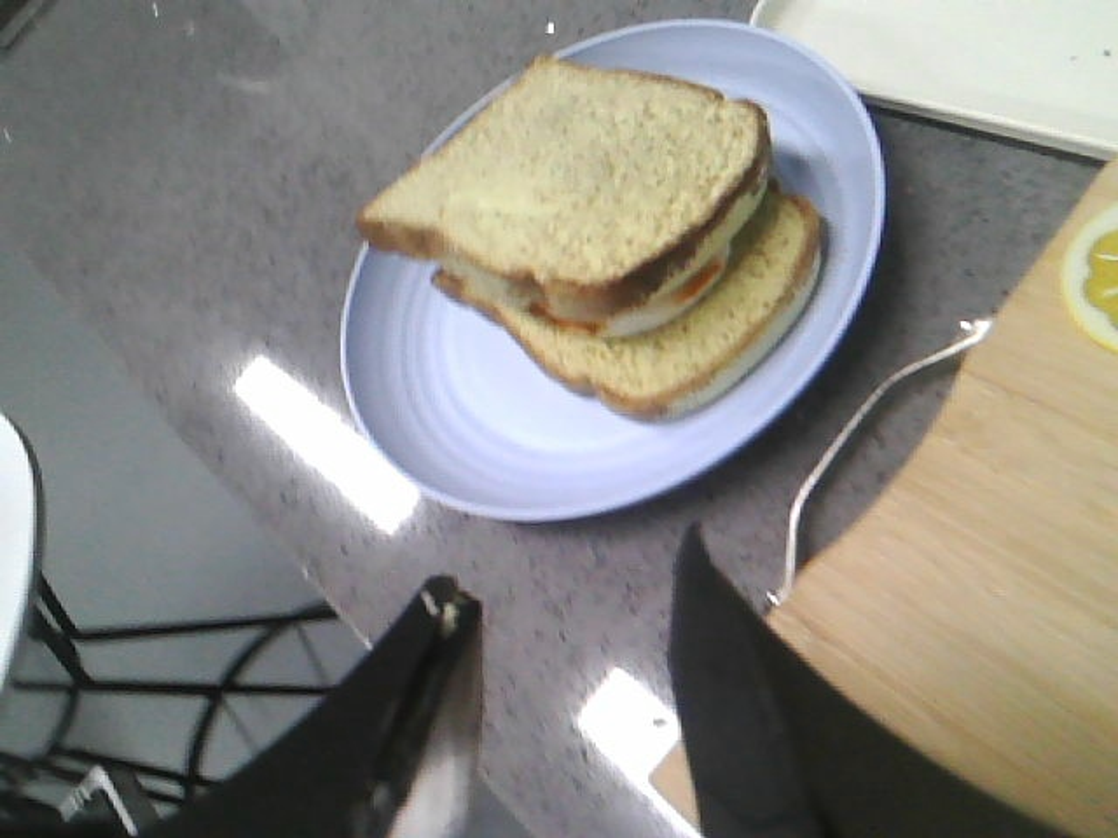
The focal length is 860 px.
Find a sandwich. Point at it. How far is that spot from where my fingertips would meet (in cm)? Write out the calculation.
Where the fingertips would meet: at (575, 634), depth ≈ 11.7 cm
Sandwich: at (607, 213), depth ≈ 29.0 cm
Forward = object depth - fingertip depth = 29.0 - 11.7 = 17.3 cm
Right of the fingertips ≈ 1.5 cm
Down from the fingertips ≈ -9.4 cm
Straight-line distance = √(forward² + right² + down²) = √(17.3² + 1.5² + (-9.4)²) = 19.7 cm
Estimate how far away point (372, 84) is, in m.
0.504
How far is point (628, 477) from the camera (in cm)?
30.3
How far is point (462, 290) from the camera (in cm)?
36.3
